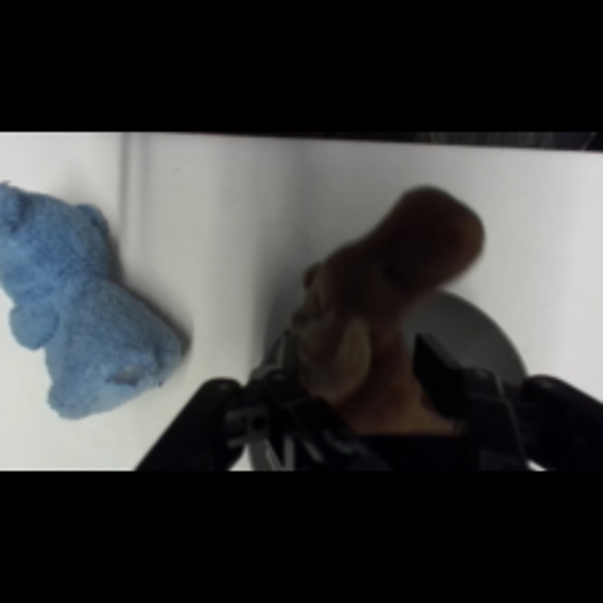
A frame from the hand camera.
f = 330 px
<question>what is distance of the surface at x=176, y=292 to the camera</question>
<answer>24.9 cm</answer>
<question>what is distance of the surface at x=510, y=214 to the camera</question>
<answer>25.7 cm</answer>
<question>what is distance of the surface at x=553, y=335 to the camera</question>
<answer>26.5 cm</answer>
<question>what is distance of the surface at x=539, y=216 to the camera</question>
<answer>25.8 cm</answer>
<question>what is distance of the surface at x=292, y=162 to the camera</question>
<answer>24.7 cm</answer>
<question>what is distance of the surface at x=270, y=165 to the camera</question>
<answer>24.7 cm</answer>
